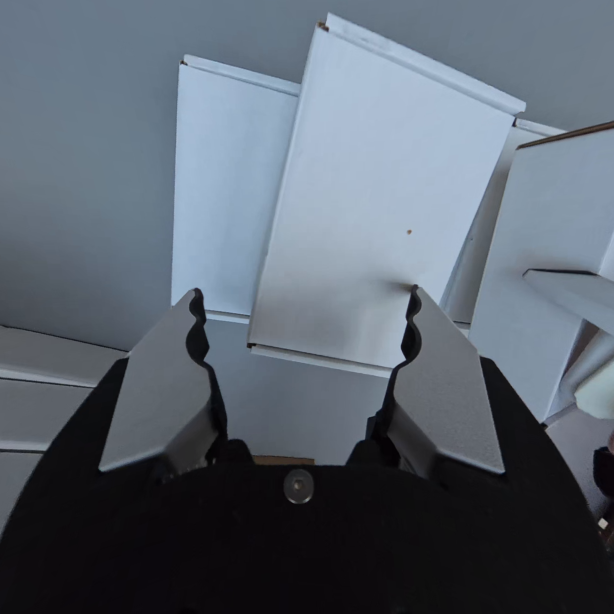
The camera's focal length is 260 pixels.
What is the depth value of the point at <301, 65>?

19.4 centimetres

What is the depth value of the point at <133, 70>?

18.2 centimetres

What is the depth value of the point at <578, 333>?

13.0 centimetres

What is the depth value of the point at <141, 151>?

19.7 centimetres

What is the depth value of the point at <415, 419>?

6.6 centimetres

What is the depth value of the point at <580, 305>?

11.9 centimetres

